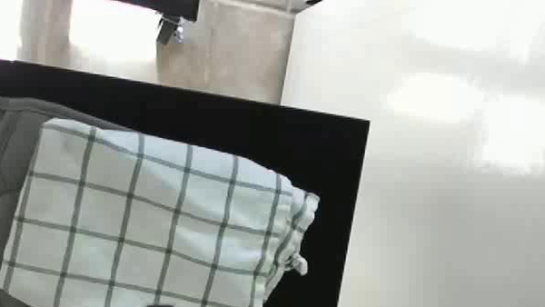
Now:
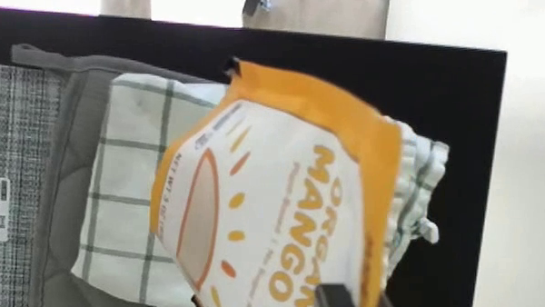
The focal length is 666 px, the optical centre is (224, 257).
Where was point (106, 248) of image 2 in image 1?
[26, 264]
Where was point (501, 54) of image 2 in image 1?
[366, 123]
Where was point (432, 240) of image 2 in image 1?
[302, 272]
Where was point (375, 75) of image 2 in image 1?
[265, 132]
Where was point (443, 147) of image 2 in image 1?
[315, 198]
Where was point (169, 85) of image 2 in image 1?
[92, 132]
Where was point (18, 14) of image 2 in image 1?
out of view
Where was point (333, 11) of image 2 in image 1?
[241, 47]
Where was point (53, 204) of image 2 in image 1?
out of view
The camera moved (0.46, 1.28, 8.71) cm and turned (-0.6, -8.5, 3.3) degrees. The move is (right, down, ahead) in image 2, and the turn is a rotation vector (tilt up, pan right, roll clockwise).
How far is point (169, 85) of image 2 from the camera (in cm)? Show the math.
Same point in image 1: (92, 132)
Lens distortion: small
With the camera's turn undone = (92, 132) rotated by (0.6, 8.5, -3.3) degrees = (185, 132)
Parallax in y = 132 - 85 = 47 px
Pixels from centre = 132 - 257 = -125 px
Depth = (focal length · move down - pixels from centre · move ahead) / parallax = (666 · 1.28 - (-125) · 8.71) / 47 = (852.48 - (-1088.75)) / 47 = 1941.23 / 47 = 41.3 cm
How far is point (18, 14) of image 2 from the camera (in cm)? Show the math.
Same point in image 1: out of view, so can't triangulate
Depth ≈ 44.5 cm
